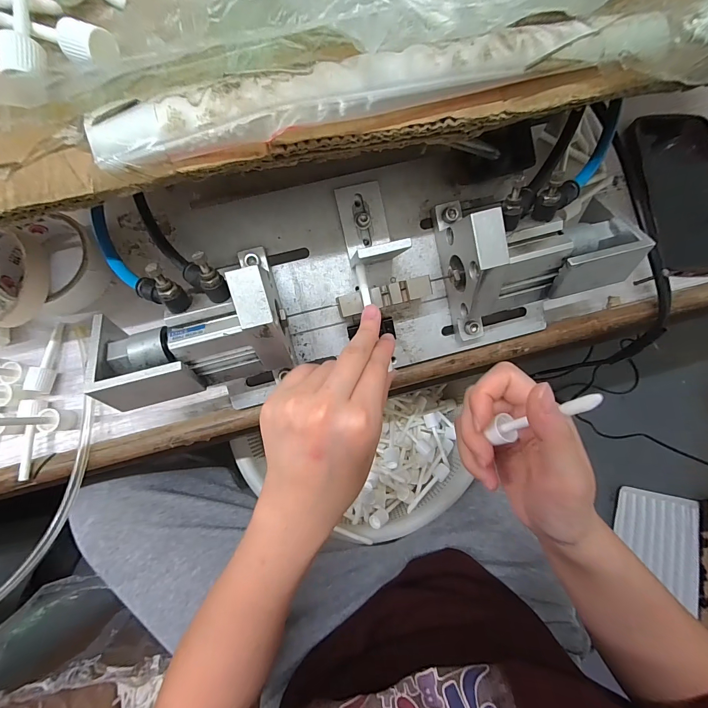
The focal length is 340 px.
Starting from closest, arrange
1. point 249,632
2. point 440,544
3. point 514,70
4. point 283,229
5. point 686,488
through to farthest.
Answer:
point 514,70 < point 249,632 < point 283,229 < point 440,544 < point 686,488

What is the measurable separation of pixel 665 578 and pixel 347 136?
4.744ft

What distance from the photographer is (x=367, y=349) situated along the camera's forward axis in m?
0.215

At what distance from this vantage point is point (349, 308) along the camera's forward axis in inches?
9.75

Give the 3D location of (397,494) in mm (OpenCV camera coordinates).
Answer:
(59, 192, 463)

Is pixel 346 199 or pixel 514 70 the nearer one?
pixel 514 70

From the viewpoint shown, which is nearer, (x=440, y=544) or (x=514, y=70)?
(x=514, y=70)

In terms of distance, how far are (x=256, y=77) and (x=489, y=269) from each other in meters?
0.166

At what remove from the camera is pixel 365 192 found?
262 millimetres

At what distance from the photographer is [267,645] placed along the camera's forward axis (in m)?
0.232

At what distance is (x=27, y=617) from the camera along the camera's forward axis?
0.571 meters

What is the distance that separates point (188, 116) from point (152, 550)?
0.373 metres

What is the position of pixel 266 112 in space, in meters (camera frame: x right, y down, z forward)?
(-0.042, -0.115, 0.162)

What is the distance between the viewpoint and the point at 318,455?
0.185 meters

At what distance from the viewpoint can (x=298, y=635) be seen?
0.340 meters

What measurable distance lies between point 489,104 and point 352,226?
0.116 m

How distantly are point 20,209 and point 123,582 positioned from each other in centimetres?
34.3

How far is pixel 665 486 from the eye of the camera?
3.360ft

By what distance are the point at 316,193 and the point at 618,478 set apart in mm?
1326

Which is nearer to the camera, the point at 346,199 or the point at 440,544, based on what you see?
the point at 346,199

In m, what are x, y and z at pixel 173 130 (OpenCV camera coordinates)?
(-0.089, -0.110, 0.166)

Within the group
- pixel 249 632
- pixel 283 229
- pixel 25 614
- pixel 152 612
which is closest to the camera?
pixel 249 632

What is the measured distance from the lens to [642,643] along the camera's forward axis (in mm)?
236
